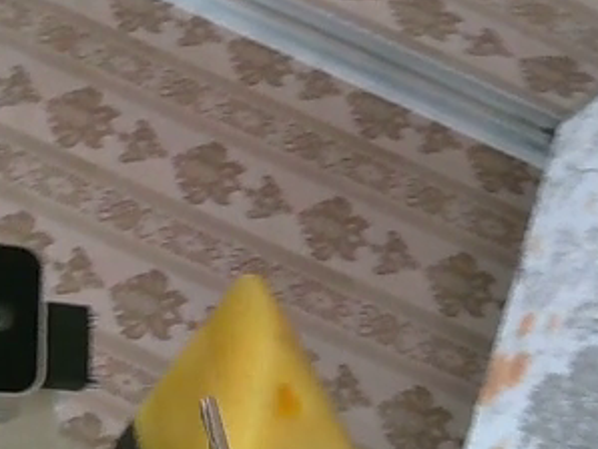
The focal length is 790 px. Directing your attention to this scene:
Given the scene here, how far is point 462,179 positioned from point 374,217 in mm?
105

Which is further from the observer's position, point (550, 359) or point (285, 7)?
point (285, 7)

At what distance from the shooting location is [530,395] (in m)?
0.58

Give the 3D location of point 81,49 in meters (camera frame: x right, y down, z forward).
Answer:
(-0.222, -0.179, 0.777)

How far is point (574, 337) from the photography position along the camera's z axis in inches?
21.98

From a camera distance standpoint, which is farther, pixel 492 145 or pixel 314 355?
pixel 492 145

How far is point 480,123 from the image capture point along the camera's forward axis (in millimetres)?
824

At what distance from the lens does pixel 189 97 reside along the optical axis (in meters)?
0.79

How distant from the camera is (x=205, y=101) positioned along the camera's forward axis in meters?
0.79

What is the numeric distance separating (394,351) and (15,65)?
467 millimetres

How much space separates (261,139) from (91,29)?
0.688ft

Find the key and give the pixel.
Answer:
[215, 435]

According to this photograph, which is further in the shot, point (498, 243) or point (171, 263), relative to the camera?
point (498, 243)

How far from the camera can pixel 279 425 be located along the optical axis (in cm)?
11.6

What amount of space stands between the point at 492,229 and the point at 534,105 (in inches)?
5.32

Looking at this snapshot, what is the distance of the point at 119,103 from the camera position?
2.528ft

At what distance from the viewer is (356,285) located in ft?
2.52

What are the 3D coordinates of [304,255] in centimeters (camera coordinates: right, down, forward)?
(0.4, 3.0, 76.7)
